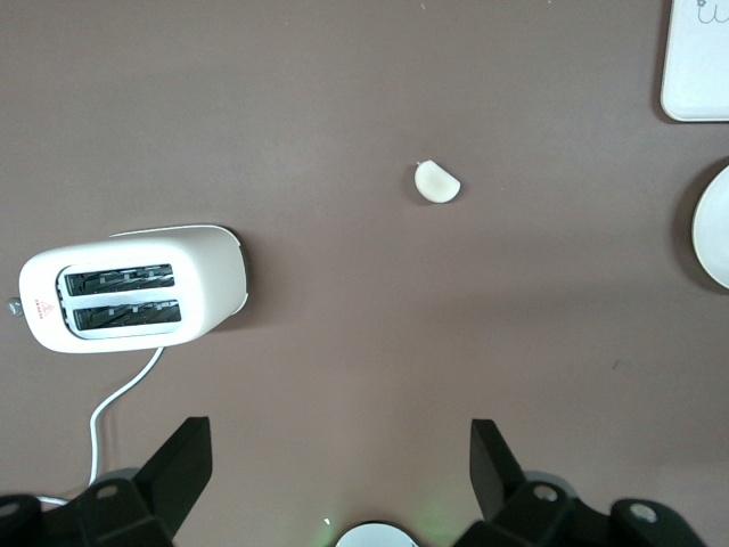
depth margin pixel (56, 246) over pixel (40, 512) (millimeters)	547
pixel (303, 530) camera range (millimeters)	728
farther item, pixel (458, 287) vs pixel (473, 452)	pixel (458, 287)
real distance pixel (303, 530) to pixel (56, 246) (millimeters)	594
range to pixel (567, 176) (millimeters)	606
